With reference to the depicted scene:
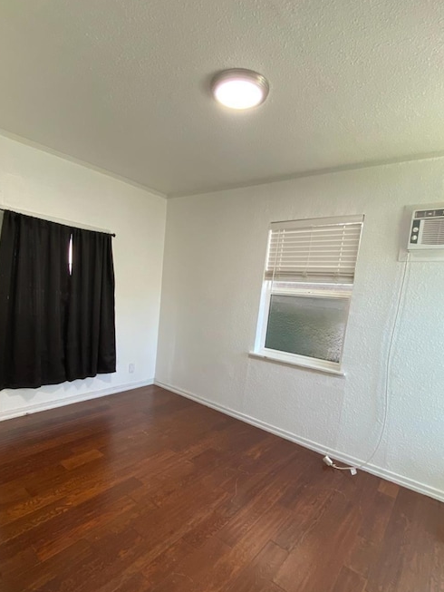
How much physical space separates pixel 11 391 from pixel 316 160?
3.37m

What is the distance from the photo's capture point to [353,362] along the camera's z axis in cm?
249

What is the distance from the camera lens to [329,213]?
2.75m

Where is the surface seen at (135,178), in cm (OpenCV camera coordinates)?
(-96, -125, 337)

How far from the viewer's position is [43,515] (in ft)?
4.92

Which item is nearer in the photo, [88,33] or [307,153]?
[88,33]

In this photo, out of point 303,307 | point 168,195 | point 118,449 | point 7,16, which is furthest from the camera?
point 168,195

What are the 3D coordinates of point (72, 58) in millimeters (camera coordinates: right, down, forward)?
(-781, -1199, 1645)

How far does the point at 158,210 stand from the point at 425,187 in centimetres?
277

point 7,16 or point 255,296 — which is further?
point 255,296

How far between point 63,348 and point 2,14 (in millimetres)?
2390

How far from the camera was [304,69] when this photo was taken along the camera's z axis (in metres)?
1.63

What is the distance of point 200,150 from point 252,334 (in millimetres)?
1739

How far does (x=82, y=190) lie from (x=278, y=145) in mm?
1951

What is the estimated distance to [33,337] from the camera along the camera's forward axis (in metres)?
2.61

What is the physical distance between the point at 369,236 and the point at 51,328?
294cm

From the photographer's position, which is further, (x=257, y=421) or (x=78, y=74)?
(x=257, y=421)

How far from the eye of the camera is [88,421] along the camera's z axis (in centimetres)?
269

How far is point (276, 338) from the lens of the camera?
3.04 metres

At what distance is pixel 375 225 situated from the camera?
2506 mm

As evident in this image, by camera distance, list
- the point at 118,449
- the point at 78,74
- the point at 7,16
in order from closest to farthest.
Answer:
the point at 7,16, the point at 78,74, the point at 118,449

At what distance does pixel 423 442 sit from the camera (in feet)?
7.07

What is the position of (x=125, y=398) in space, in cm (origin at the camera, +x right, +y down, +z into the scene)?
(-116, 124, 335)
